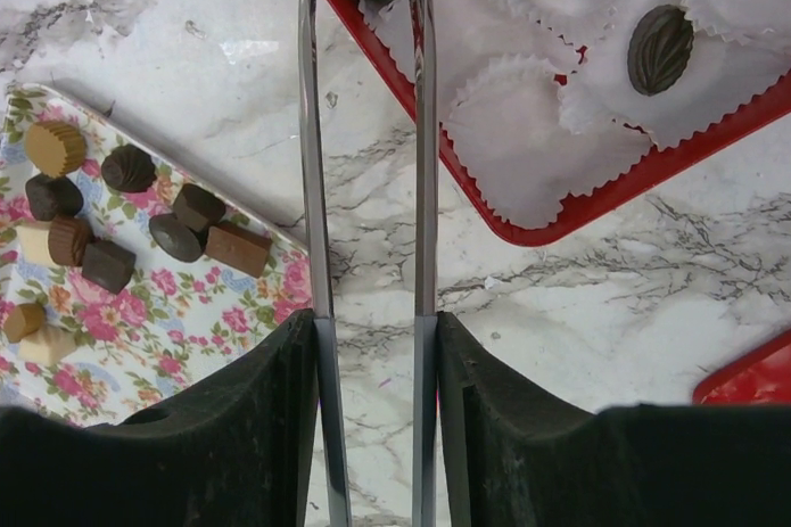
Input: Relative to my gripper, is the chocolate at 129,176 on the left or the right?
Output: left
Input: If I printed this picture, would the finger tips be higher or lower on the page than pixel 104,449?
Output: higher
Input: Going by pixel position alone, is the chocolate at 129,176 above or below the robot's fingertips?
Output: above
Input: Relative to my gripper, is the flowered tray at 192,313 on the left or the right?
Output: left
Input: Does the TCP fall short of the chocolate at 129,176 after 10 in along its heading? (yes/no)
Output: no
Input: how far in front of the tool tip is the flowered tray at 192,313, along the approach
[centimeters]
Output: 10.5 cm
